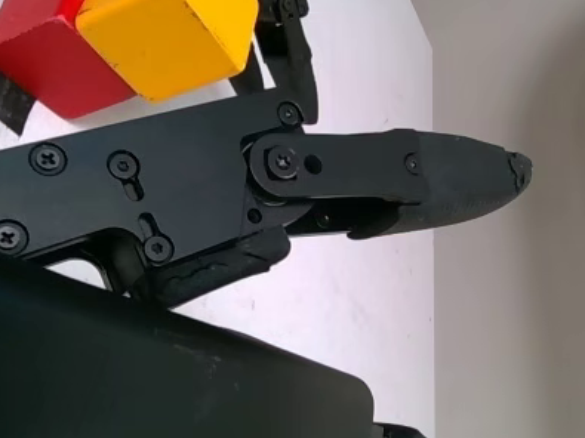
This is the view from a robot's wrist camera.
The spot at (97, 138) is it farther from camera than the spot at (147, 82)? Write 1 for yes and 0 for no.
0
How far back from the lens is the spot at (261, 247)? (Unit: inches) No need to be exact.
4 inches
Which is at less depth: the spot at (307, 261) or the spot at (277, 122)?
the spot at (277, 122)
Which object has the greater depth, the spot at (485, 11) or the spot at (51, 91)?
the spot at (485, 11)
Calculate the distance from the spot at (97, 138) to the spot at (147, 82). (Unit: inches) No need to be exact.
7 inches
